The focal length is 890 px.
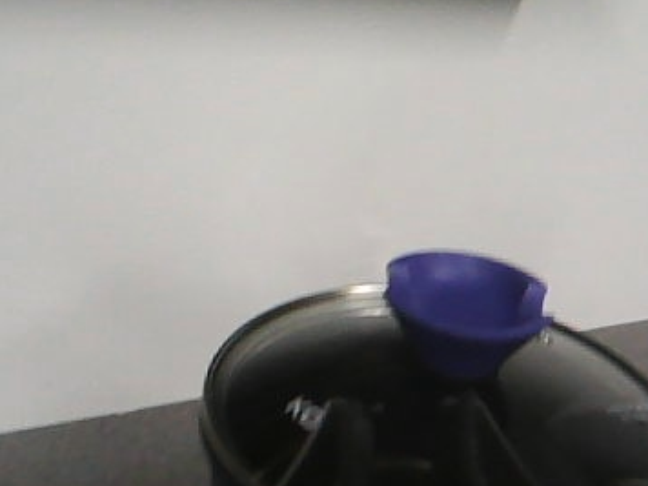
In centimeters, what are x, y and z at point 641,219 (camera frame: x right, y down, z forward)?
(24.7, -1.8, 68.1)

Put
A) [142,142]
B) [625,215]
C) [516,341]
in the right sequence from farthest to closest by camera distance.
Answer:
[625,215] → [142,142] → [516,341]

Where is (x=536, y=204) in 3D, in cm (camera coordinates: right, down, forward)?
(15.1, -2.7, 62.8)

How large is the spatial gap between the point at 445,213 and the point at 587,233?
13.4 cm

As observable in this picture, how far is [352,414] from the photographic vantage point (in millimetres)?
99

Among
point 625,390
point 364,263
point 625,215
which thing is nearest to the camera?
point 625,390

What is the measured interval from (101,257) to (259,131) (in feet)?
0.37

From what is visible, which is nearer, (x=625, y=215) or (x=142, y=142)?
(x=142, y=142)

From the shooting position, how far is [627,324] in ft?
2.33

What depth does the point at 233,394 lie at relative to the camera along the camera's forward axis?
0.32 meters

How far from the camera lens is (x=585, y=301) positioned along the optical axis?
68.6cm

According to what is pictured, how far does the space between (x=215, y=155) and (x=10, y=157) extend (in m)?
0.11

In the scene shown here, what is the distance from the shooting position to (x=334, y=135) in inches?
21.29

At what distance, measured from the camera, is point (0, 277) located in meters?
0.49

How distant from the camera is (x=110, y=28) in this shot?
465 millimetres

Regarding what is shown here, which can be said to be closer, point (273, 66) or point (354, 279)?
point (273, 66)

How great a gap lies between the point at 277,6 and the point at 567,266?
1.003ft

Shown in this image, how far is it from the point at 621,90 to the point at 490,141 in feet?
0.37

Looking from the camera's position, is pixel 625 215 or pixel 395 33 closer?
pixel 395 33

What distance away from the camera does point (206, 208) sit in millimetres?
523

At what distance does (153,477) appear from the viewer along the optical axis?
9.7 centimetres

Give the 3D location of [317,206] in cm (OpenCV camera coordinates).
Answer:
(-0.4, -2.2, 55.3)

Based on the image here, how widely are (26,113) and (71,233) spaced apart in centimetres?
6.9
